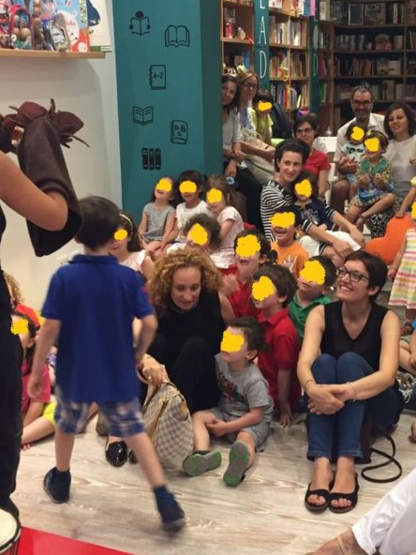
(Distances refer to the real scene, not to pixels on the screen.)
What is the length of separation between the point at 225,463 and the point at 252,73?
3.35 metres

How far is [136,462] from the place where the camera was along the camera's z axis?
2786mm

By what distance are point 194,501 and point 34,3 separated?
252 centimetres

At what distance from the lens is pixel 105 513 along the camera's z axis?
97.3 inches

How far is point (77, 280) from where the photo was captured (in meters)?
2.20

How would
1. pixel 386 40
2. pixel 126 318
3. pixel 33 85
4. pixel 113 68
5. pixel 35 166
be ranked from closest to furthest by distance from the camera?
pixel 35 166, pixel 126 318, pixel 33 85, pixel 113 68, pixel 386 40

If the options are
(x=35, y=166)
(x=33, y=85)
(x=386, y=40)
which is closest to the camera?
(x=35, y=166)

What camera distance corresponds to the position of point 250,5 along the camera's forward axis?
21.5 feet

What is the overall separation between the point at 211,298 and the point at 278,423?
1.85ft

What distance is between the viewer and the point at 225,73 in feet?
18.1

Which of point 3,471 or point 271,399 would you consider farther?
point 271,399

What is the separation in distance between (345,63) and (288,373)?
317 inches

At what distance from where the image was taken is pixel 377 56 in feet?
33.4

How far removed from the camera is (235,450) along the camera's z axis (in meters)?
2.60

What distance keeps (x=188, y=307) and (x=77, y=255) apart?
77 centimetres

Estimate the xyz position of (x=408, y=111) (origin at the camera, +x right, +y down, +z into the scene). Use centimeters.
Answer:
(131, -109, 484)

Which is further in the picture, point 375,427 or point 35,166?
point 375,427

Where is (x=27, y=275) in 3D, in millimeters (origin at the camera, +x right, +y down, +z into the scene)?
(-914, -16, 3943)

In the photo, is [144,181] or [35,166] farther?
[144,181]

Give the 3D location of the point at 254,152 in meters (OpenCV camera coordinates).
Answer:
(0.32, -0.86, 5.16)

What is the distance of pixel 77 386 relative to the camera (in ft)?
7.46

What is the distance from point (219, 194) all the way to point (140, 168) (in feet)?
2.89

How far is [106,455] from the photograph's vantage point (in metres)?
2.81
